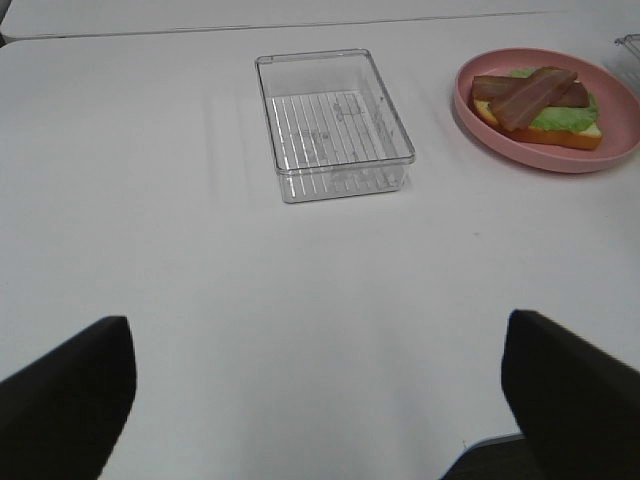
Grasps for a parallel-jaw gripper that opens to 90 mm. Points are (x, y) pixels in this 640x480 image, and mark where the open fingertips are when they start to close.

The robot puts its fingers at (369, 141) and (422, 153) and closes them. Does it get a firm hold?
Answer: Yes

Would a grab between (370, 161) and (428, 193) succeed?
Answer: Yes

